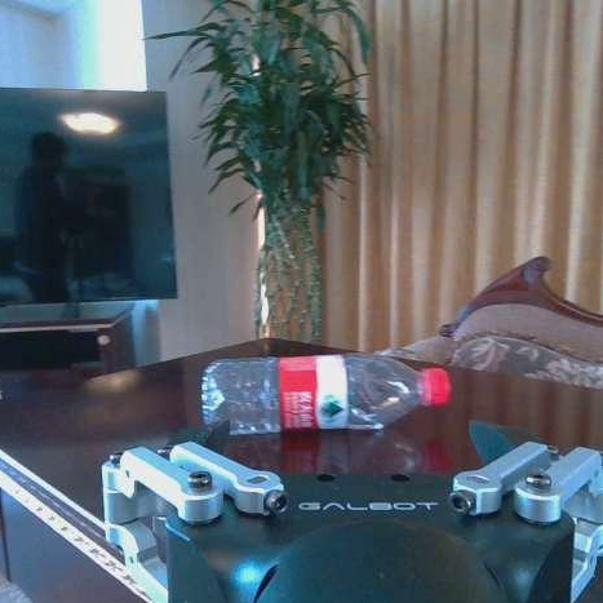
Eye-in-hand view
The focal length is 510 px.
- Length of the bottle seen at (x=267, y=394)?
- around 0.21 m
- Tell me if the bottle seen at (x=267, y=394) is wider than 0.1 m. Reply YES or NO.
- NO
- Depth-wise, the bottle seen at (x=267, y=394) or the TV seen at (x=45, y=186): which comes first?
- the bottle
